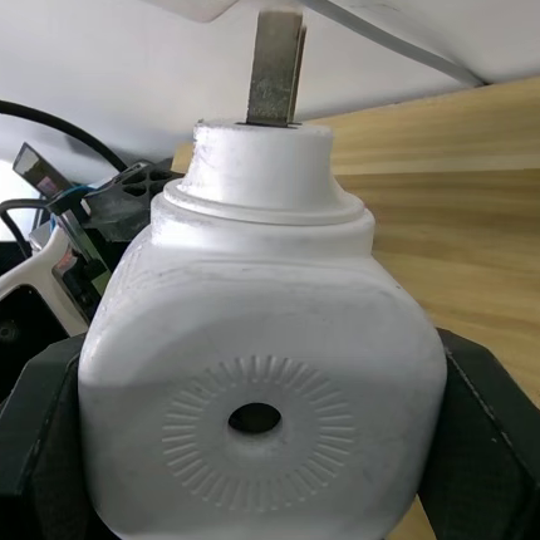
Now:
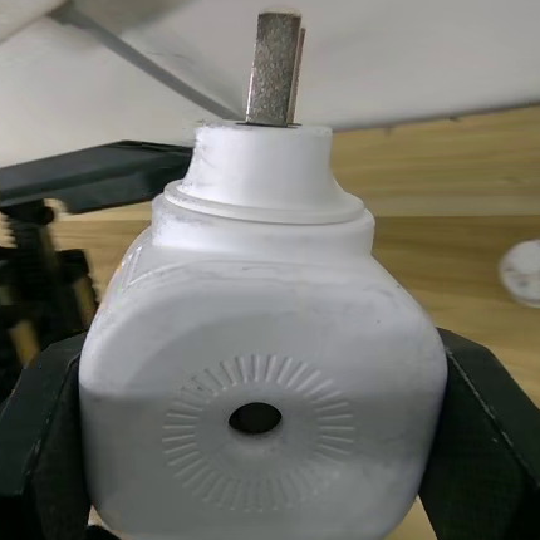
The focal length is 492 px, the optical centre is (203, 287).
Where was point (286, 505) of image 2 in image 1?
moved
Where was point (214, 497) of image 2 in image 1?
moved
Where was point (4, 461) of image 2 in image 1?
on the gripper
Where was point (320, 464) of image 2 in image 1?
moved
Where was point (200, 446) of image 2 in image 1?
moved
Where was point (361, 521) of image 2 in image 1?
moved
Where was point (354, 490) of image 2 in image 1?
moved
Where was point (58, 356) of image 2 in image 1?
on the gripper
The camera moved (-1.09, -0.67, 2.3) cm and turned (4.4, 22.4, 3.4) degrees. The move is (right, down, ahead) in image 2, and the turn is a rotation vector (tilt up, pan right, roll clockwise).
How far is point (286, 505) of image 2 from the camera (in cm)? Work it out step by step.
Same point in image 1: it moved, so can't triangulate
Depth by eye: about 8.1 cm
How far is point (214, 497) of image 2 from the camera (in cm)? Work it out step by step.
Same point in image 1: it moved, so can't triangulate
Depth by eye: about 8.1 cm
